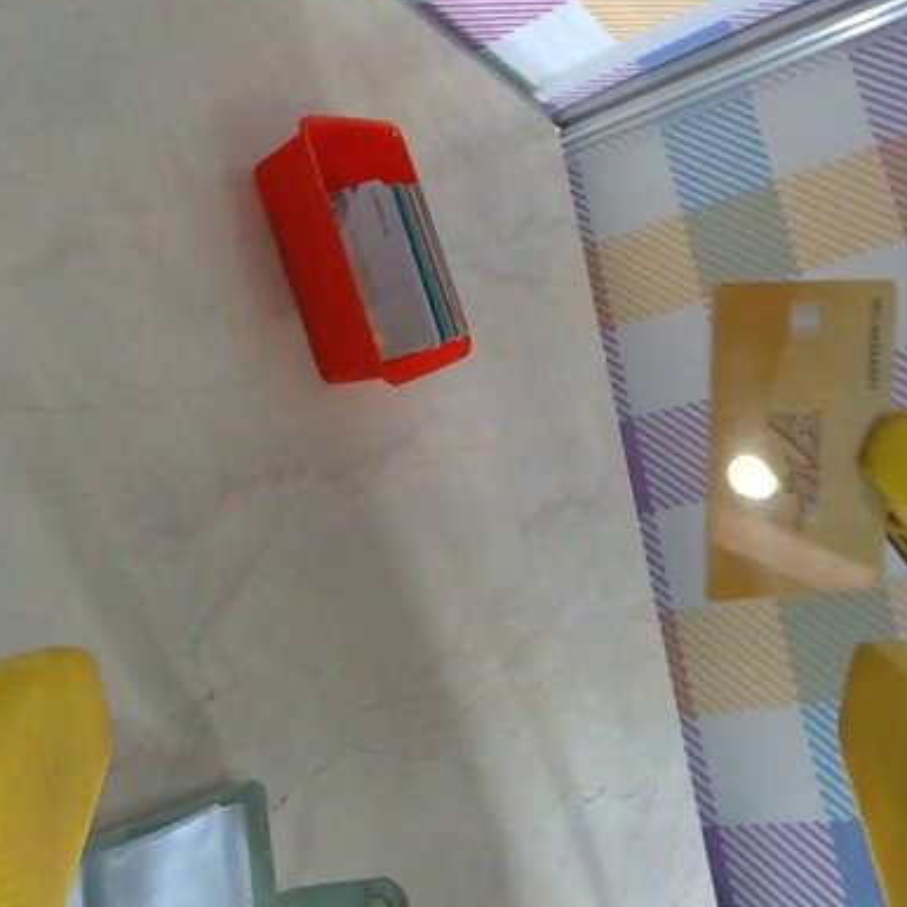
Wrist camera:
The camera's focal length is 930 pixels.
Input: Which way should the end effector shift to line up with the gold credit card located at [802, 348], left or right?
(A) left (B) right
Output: B
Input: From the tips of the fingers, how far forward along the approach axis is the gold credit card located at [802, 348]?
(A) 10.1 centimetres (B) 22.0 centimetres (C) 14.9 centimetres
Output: C
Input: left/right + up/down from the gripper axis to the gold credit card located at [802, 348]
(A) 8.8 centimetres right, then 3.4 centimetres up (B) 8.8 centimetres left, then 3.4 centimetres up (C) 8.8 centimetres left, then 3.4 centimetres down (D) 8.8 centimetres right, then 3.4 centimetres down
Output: D
